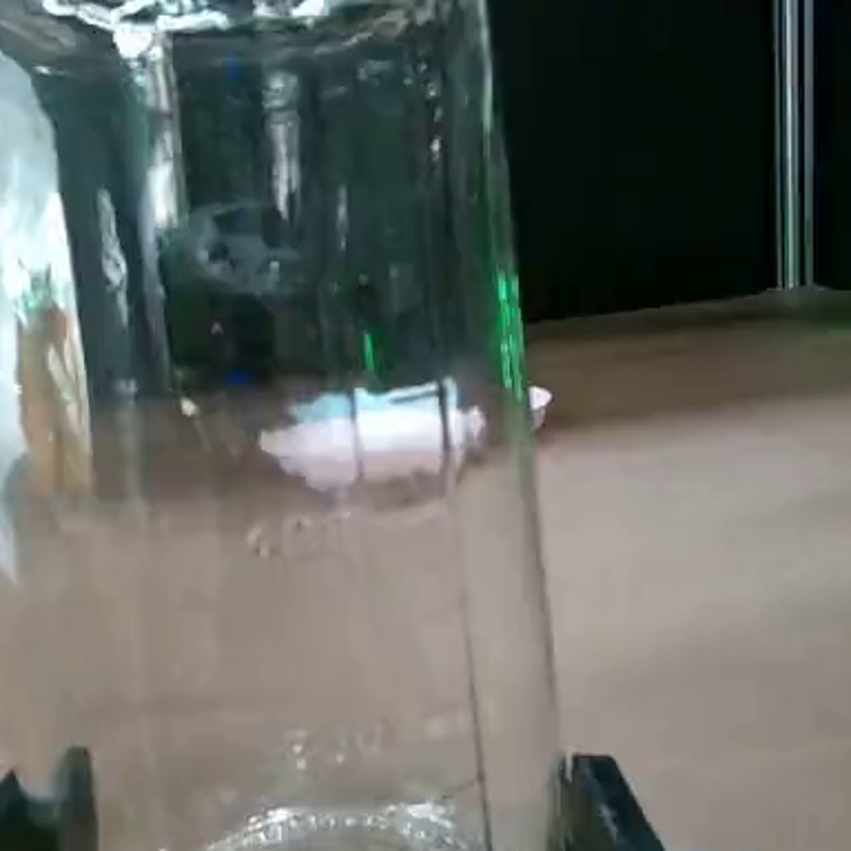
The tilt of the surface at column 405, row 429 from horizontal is 80 deg.
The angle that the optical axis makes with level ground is 11 deg.
